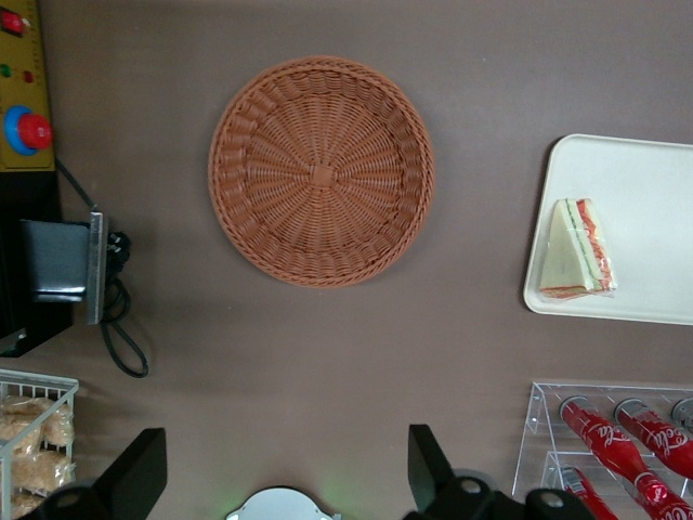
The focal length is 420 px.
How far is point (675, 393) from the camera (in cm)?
68.7
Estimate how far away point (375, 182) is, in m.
0.587
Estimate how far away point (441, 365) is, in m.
0.670
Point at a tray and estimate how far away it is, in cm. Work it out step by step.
Location: (650, 180)
Opposite edges: (607, 318), (621, 139)
Size in the image = sqrt((621 - 607)**2 + (318 - 139)**2) = 180 px
True size ~ 26.9 cm
Distance from the camera = focal length * true size / size in the image = 420 * 26.9 / 180 = 62.8 cm
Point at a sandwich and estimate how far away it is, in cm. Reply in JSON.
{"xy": [580, 248], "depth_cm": 56.5}
